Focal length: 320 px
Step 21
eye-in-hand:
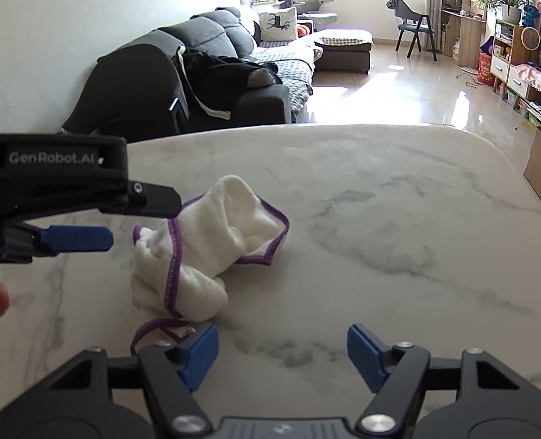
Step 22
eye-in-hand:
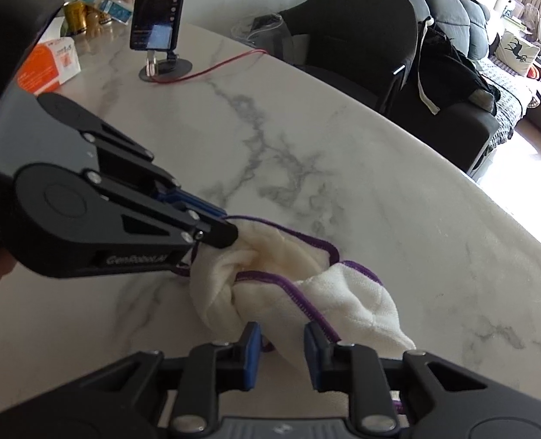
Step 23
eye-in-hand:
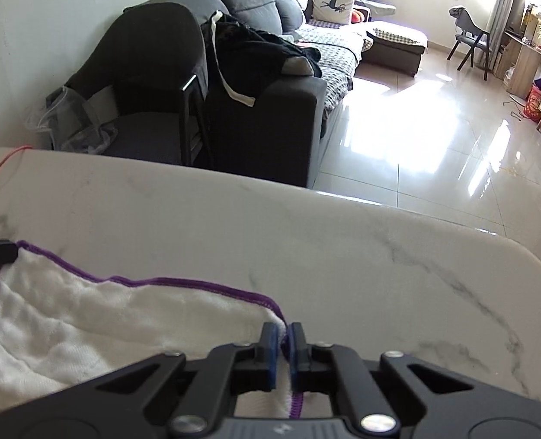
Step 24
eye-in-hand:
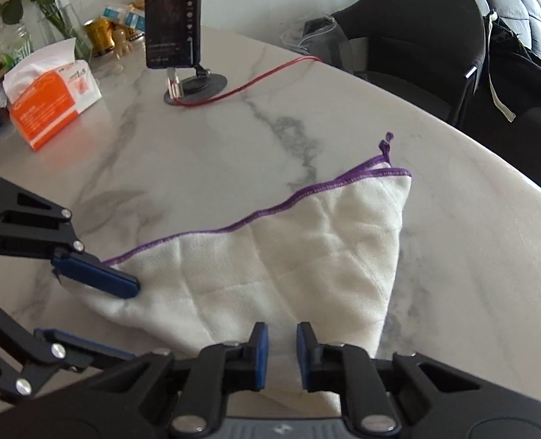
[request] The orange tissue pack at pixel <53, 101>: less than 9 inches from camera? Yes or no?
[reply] No.
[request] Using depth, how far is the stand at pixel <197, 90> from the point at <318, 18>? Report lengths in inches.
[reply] 26.3 inches.
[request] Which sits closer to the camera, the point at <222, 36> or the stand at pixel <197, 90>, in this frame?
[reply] The stand at pixel <197, 90>.
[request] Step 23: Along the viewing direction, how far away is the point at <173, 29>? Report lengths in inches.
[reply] 32.4 inches.
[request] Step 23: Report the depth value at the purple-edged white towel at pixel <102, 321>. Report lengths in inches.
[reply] 7.0 inches.
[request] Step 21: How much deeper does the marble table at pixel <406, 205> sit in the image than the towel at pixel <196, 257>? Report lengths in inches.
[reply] 2.8 inches.
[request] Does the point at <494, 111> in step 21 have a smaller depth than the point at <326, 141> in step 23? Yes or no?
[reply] No.
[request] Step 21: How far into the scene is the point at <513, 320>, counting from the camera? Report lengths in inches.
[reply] 6.8 inches.
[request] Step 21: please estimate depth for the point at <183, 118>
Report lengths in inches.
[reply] 37.4 inches.
